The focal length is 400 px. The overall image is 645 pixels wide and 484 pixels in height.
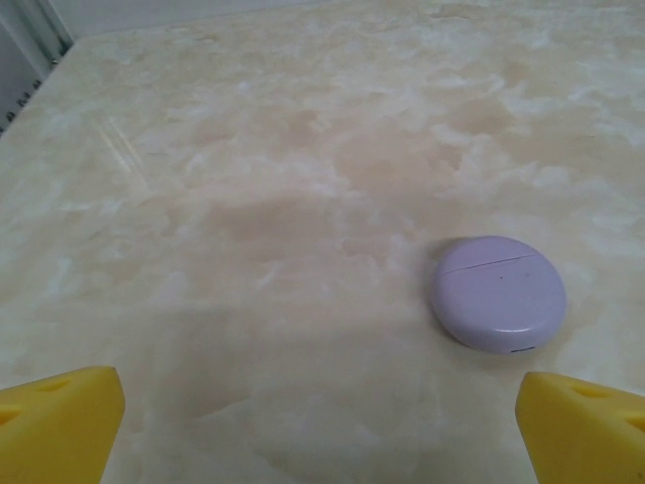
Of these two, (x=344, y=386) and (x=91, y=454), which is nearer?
(x=91, y=454)

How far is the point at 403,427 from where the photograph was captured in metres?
0.142

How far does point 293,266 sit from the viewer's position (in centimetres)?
19.2

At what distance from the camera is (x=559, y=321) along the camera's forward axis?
142 millimetres

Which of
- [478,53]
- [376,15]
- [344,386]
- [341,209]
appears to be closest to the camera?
[344,386]

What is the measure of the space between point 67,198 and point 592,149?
1.017 ft

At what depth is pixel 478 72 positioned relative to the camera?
0.269 m

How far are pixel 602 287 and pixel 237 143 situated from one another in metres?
0.212

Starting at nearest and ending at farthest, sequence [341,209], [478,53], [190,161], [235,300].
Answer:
1. [235,300]
2. [341,209]
3. [190,161]
4. [478,53]

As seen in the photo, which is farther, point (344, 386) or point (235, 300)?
point (235, 300)

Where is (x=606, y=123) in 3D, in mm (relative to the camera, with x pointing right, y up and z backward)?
(164, 69, -222)

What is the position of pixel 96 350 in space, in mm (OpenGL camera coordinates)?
(-100, -48, -179)

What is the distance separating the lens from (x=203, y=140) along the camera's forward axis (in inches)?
10.45

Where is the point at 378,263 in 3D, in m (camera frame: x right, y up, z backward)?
(0.029, -0.009, -0.186)

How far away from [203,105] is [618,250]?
269 mm

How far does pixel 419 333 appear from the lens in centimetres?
16.3

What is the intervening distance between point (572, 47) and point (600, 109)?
7.2 cm

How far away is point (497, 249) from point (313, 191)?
0.102m

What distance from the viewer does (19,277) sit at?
0.213 metres

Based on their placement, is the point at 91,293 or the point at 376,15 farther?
the point at 376,15

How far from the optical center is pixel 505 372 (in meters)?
0.149

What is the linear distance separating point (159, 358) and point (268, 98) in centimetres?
19.5

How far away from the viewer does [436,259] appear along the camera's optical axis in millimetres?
183
